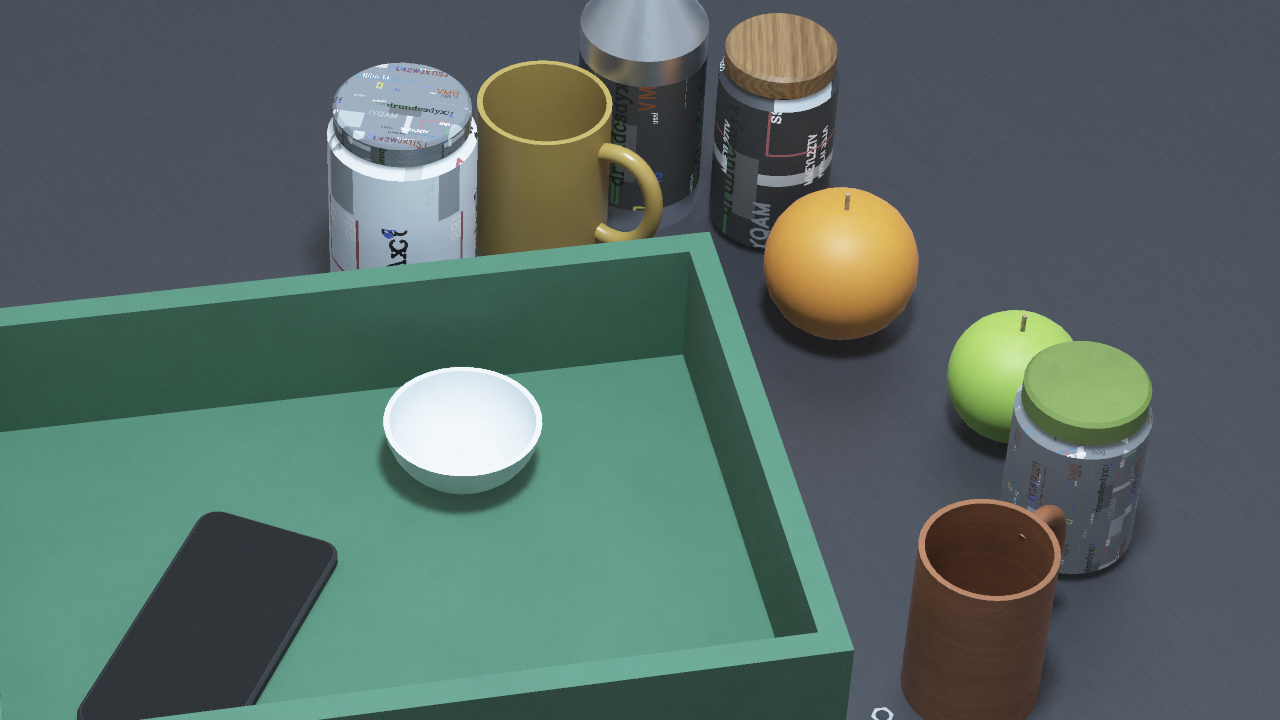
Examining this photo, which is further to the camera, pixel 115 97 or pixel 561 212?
pixel 115 97

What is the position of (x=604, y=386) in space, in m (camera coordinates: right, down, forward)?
(-0.019, 0.014, 1.902)

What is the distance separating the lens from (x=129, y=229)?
198.4 centimetres

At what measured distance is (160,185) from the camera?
201.2 cm

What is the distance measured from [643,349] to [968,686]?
299mm

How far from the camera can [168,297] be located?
6.010ft

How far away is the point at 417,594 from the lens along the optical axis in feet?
5.860

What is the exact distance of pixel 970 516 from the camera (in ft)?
5.661

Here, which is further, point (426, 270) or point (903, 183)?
point (903, 183)

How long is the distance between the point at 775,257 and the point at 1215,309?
9.87 inches

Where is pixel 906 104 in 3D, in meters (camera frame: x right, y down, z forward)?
(0.153, -0.147, 2.093)

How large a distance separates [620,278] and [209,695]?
1.049 ft

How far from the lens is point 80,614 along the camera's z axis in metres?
1.767

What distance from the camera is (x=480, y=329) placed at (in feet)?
6.169

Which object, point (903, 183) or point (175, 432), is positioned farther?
point (903, 183)

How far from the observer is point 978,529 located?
1.732 m

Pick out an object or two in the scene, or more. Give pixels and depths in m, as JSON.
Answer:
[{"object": "mug", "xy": [551, 162], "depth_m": 1.905}]

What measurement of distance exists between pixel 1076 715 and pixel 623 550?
240 mm
